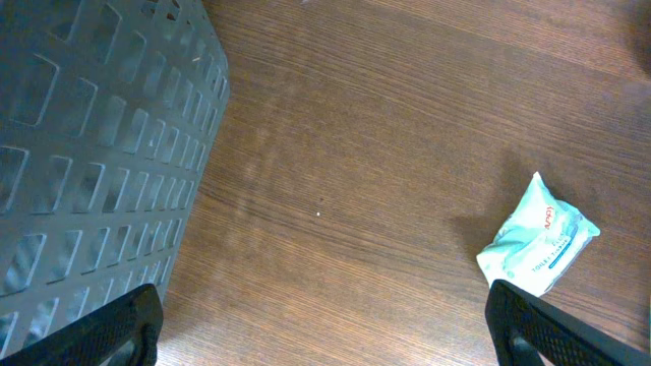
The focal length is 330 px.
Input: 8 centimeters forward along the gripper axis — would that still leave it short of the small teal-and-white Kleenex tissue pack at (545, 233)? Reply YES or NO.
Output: YES
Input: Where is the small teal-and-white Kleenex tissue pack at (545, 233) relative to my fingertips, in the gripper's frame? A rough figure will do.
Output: 20 centimeters to the right / 10 centimeters down / 18 centimeters forward
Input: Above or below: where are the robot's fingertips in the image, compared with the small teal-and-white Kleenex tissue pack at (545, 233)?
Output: below
